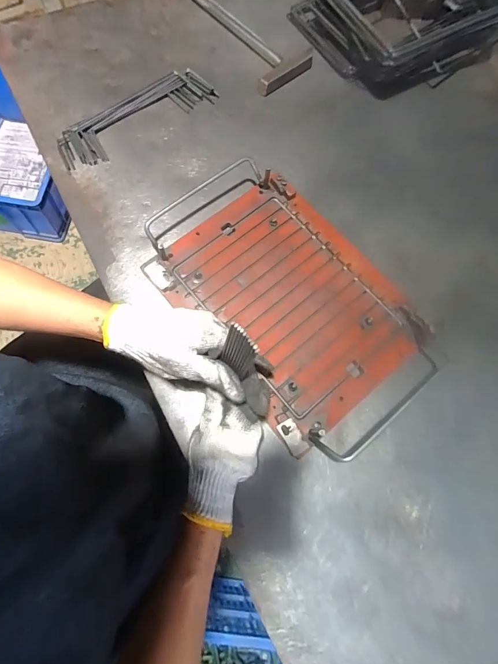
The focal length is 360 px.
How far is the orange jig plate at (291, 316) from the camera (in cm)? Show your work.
Edges: (192, 188), (386, 426)
True size ≈ 39.2 cm
Size in the image = √((386 − 192)² + (426 − 188)²) = 307 px
Depth = focal length × true size / size in the image = 360 × 39.2 / 307 = 46.0 cm
